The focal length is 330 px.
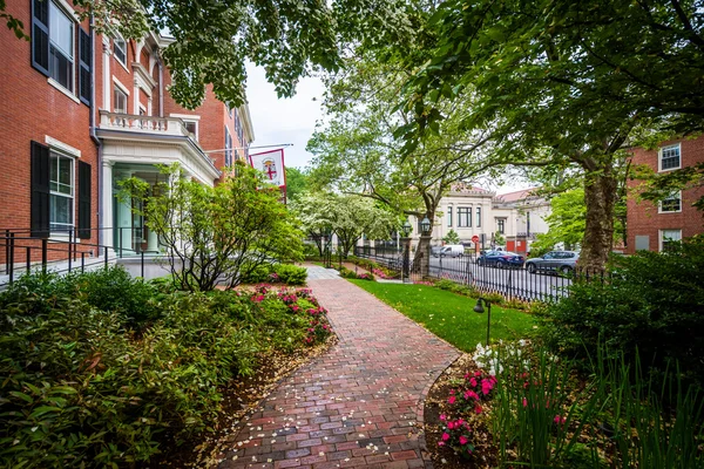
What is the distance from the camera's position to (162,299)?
604cm

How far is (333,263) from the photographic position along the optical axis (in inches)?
1020

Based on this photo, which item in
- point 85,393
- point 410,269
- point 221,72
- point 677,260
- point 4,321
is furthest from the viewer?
point 410,269

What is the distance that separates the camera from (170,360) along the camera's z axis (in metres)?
3.54

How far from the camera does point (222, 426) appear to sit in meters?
3.46

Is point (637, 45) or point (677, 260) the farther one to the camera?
point (677, 260)

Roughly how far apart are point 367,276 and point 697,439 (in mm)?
16123

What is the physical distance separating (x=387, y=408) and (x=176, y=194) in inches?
226

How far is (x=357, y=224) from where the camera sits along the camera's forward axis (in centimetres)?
2917

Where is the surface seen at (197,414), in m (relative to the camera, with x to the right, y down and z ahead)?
(-1.43, 1.67, 3.08)

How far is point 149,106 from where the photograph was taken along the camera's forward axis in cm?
1759

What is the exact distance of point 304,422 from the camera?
356 cm

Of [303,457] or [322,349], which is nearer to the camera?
[303,457]

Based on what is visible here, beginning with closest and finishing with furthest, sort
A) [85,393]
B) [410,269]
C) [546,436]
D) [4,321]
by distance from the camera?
1. [546,436]
2. [85,393]
3. [4,321]
4. [410,269]

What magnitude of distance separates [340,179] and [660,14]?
15399mm

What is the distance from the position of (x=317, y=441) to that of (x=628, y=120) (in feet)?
18.4

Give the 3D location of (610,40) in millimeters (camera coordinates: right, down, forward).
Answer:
(2643, -1984, 3387)

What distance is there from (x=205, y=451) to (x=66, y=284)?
373cm

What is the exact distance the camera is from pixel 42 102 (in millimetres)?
8656

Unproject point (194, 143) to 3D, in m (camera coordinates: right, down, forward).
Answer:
(-6.38, -3.68, 13.41)

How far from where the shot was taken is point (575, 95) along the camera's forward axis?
4.02m

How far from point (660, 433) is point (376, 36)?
204 inches
